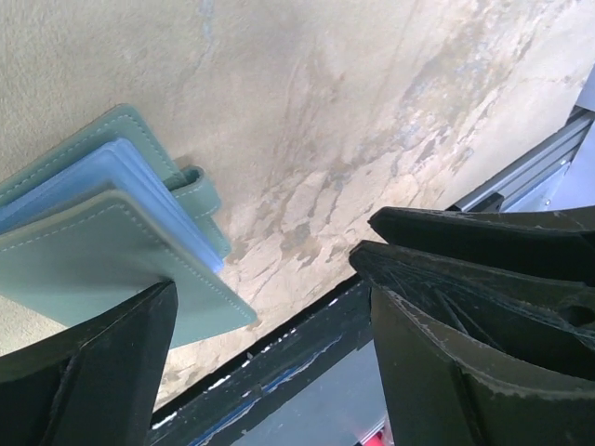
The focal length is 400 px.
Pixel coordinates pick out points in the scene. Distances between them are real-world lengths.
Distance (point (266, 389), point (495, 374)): 12.5 inches
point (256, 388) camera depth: 13.5 inches
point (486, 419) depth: 2.4 inches
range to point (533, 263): 6.3 inches
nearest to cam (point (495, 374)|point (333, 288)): point (495, 374)
